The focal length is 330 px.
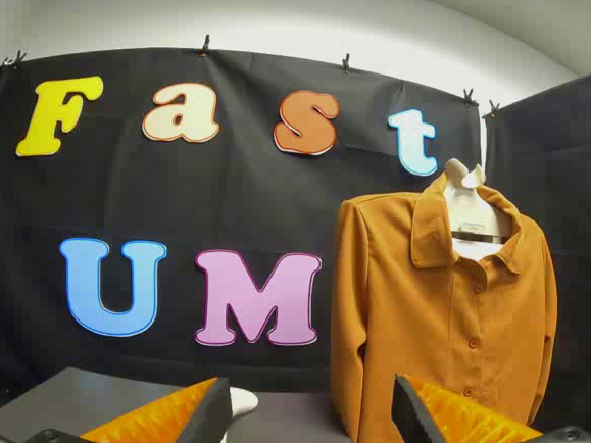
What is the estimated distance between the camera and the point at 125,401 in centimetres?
43.2

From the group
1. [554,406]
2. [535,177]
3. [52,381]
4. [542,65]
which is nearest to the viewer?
[52,381]

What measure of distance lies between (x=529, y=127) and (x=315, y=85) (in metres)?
0.854

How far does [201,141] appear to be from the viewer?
0.960 meters

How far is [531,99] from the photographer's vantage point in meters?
1.023

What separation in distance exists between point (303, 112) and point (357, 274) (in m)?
0.799

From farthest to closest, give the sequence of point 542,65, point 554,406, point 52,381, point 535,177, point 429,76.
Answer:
point 542,65, point 429,76, point 535,177, point 554,406, point 52,381

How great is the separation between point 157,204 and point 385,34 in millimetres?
1245

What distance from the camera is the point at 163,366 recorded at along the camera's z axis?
83.1cm

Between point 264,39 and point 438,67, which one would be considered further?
point 438,67

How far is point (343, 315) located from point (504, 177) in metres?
1.145

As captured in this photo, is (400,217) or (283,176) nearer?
(400,217)

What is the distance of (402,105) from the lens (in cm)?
119.4

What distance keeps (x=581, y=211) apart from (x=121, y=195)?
1.380 m

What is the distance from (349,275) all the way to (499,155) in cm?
118.8

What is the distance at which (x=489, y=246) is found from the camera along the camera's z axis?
476 millimetres

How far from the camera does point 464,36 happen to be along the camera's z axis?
4.520ft

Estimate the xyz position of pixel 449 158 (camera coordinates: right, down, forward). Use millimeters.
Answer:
(610, -300, 1220)

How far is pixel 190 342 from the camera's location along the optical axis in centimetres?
86.6

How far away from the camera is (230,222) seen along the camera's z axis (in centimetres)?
95.4

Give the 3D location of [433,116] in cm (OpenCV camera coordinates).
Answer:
(55.3, -50.2, 122.7)

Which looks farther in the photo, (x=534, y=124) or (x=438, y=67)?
(x=438, y=67)

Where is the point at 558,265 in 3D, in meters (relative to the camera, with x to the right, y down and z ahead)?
(0.828, 0.142, 0.807)
